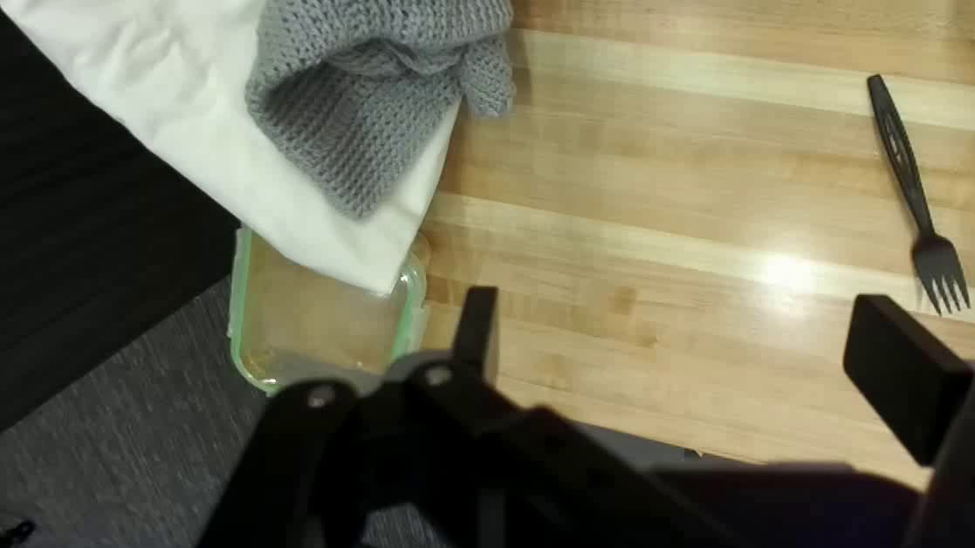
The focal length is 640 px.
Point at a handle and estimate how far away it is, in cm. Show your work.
Location: (894, 136)
Opposite edges: (872, 76), (928, 234)
Span in pixels = √((928 − 872)² + (234 − 76)²) = 168 px
Actual span ≈ 11.2 cm
Distance = focal length × actual span / span in pixels = 640 × 11.2 / 168 = 42.7 cm
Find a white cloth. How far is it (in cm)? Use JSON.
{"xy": [133, 3], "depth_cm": 34.3}
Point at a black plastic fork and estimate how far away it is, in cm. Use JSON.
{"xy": [937, 263], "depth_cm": 42.9}
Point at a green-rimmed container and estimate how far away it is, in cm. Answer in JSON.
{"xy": [316, 328], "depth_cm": 53.1}
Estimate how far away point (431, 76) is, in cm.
41.8
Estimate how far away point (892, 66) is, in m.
0.392
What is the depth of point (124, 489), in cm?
282.2
